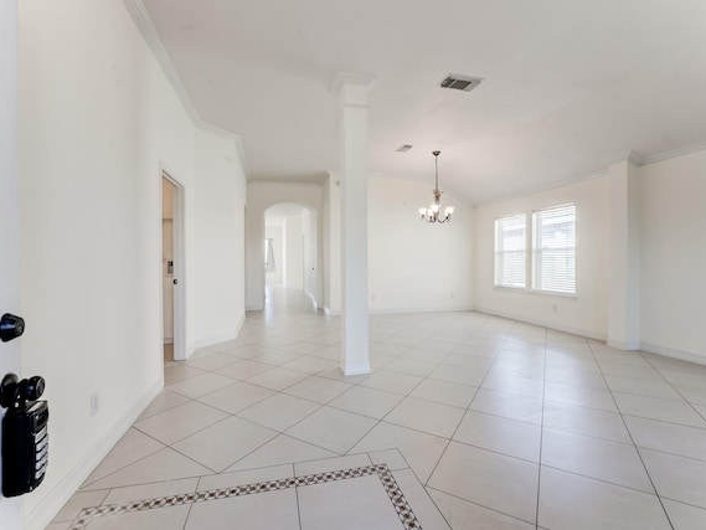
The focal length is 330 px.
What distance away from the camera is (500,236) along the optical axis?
23.2 feet

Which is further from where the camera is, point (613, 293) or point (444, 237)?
point (444, 237)

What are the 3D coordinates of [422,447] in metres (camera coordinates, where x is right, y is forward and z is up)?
(0.44, 2.11, -1.17)

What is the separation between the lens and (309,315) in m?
6.92

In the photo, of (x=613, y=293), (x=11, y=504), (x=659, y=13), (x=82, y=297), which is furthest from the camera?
(x=613, y=293)

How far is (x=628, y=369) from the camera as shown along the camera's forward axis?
12.1ft

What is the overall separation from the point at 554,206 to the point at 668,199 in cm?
159

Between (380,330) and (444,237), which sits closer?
(380,330)

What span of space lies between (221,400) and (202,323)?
1805 millimetres

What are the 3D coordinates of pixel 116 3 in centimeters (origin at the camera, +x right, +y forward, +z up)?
(-157, 212, 173)

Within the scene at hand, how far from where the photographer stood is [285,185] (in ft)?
25.6

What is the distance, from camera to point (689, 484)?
1.81m

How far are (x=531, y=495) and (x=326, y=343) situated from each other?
3.22 m

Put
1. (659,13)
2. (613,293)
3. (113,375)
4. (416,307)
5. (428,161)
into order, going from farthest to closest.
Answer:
(416,307) → (428,161) → (613,293) → (659,13) → (113,375)

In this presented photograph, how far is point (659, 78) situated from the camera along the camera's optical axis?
3.20 meters

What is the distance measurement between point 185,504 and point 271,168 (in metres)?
5.89

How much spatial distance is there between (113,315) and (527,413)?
3.08m

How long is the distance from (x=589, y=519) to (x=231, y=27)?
3831 millimetres

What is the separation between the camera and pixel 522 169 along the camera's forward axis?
218 inches

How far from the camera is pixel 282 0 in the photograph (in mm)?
2333

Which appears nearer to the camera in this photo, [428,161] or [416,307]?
[428,161]

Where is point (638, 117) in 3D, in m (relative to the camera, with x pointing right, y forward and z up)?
(3.18, 3.76, 1.65)

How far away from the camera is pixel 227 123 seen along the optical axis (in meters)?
4.32
